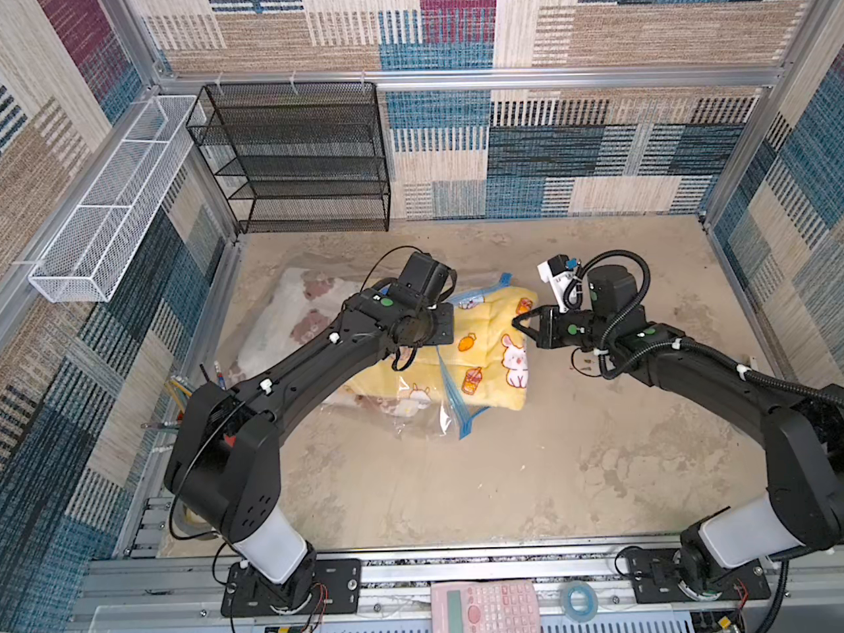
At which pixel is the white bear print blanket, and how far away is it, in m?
(304, 298), 1.044 m
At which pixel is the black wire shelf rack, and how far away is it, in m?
(308, 155), 1.119 m
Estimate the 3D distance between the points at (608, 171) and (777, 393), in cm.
75.5
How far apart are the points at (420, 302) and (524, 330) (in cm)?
25.3
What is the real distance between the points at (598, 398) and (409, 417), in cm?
35.3
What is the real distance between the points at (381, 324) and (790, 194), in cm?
86.1
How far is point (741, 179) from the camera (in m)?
1.14
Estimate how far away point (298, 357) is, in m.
0.53
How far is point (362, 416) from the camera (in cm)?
89.6
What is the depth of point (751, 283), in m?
1.11
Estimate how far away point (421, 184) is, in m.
1.18
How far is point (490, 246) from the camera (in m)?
1.18
